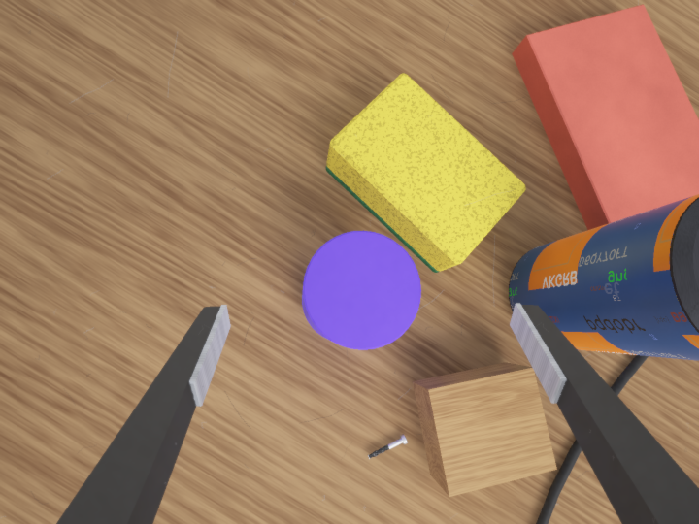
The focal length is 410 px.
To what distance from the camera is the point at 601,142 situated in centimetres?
26.1

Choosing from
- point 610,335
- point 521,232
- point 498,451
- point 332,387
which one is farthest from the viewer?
point 521,232

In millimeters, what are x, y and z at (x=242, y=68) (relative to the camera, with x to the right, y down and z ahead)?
(-69, -124, 260)

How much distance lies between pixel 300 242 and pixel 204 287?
62 millimetres

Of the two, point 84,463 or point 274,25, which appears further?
point 274,25

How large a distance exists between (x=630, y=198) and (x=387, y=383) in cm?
19.2

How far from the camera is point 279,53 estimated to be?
0.868ft

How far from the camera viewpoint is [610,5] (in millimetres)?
303

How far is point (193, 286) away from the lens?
23.6 cm

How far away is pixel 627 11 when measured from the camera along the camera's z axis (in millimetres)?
279

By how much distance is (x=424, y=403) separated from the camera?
224 millimetres

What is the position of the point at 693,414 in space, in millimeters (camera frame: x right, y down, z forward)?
(222, 99, 262)

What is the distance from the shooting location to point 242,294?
238mm

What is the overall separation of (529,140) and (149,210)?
0.249 meters

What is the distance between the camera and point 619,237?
17.4 centimetres

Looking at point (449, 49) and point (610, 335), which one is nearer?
point (610, 335)

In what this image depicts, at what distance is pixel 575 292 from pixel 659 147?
150mm
